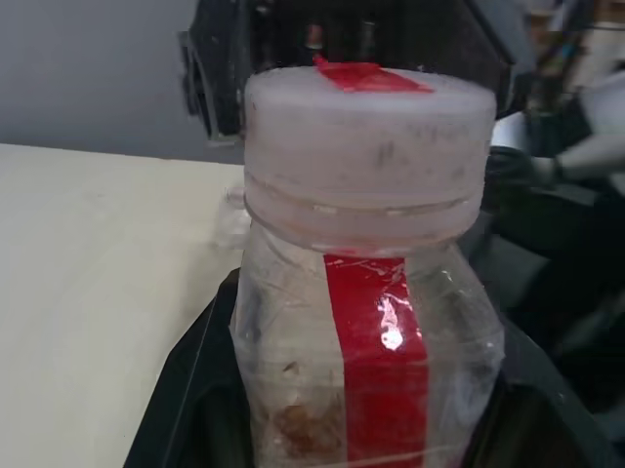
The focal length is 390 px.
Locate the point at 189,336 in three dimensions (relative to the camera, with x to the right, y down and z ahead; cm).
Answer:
(-2.2, 1.8, 6.8)

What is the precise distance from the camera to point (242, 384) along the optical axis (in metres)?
0.061

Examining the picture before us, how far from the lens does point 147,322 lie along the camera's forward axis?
334 millimetres

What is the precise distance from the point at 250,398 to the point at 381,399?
0.021m

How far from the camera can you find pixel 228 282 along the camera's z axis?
0.075 m

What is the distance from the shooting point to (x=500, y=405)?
6.0 cm

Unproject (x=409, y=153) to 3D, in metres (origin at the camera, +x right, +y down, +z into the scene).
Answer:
(0.014, -0.012, 0.055)

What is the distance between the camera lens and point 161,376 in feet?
0.201

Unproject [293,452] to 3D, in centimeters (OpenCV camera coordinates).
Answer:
(-0.3, 3.5, 6.1)

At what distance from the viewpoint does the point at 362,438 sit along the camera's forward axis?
0.060 m

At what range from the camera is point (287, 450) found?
0.061 metres

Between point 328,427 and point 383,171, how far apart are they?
0.132ft

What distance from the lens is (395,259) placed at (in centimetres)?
6.1

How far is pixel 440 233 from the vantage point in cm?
6.1
